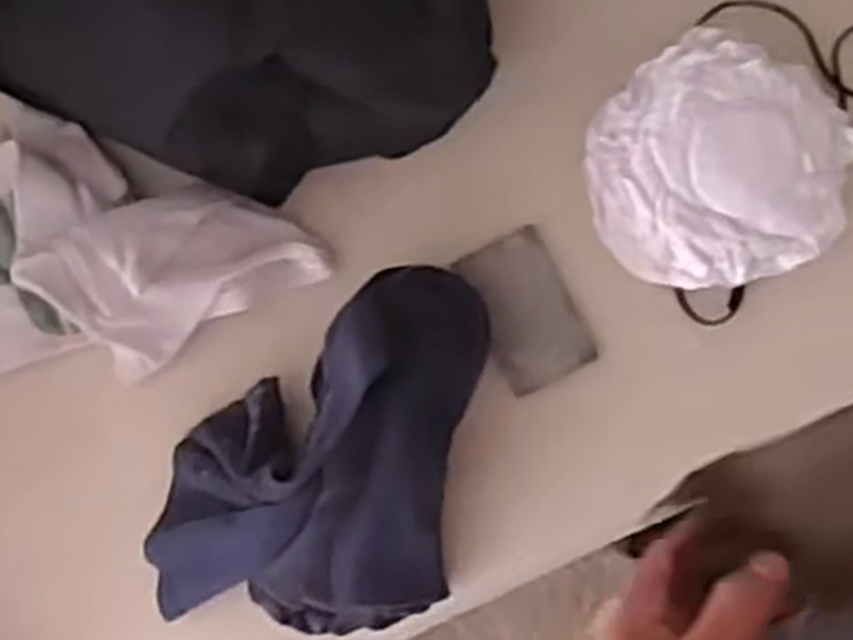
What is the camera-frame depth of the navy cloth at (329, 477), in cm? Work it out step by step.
Edge pixels: (380, 272), (380, 630)
True size parallel to the image plane ≈ 25.7 cm
Size in the image = 630 - 272 = 358 px
Focal length ≈ 1180 px
Distance = focal length · true size / size in the image = 1180 · 25.7 / 358 = 84.7 cm
